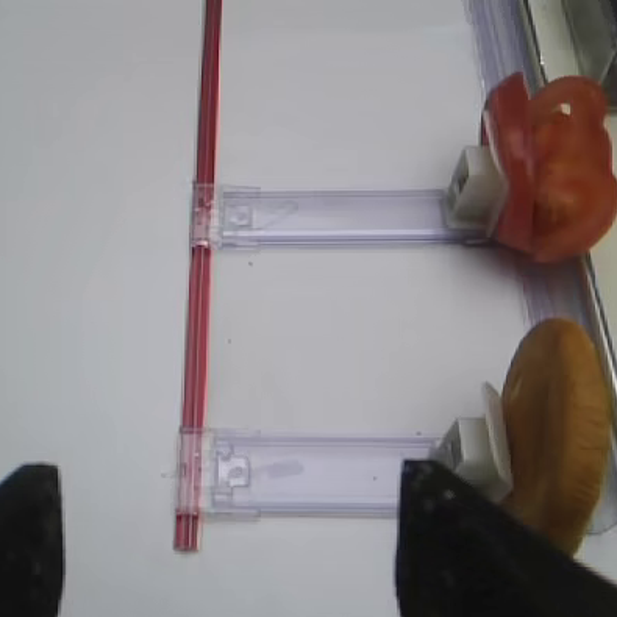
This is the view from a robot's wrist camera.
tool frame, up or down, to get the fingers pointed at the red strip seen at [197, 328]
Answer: down
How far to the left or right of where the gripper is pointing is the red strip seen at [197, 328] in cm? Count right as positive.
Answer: -1.2
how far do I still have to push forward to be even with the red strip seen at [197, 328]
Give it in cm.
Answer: 25.1
